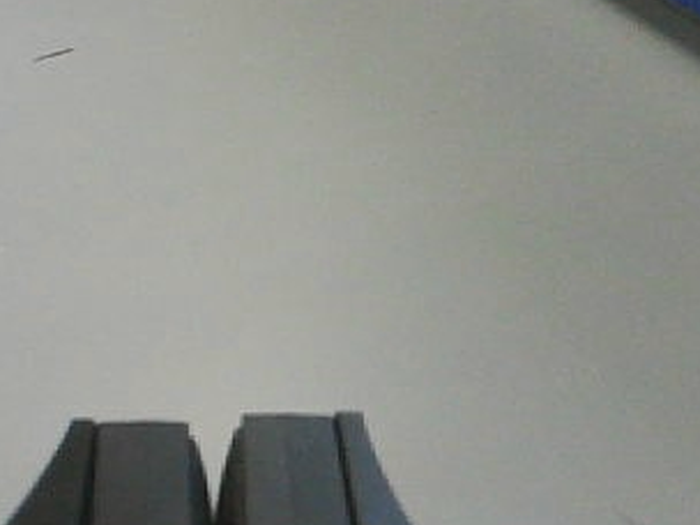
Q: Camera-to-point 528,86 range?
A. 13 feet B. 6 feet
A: B
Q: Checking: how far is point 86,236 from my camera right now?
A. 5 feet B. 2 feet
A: A
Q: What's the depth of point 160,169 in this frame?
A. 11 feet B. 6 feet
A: B
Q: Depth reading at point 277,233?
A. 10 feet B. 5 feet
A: B
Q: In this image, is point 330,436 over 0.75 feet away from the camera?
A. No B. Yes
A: A
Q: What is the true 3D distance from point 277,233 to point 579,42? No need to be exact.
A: 2 feet.
